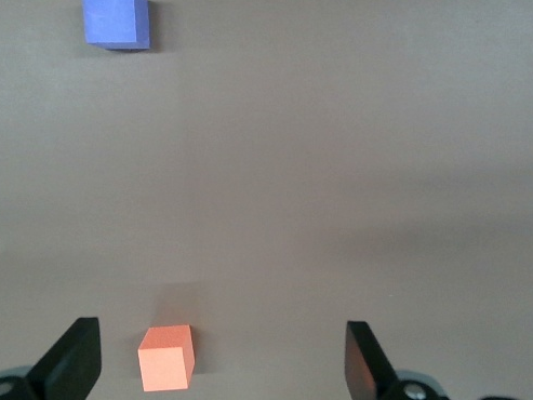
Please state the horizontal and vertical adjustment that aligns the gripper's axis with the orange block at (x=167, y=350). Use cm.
10.3 centimeters left and 21.7 centimeters down
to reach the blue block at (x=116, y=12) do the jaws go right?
no
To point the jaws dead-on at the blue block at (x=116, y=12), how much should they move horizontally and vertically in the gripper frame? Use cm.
14.4 centimeters left and 21.0 centimeters up
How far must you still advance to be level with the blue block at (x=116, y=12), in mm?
341 millimeters
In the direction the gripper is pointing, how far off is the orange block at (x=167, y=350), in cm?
37.1 centimeters
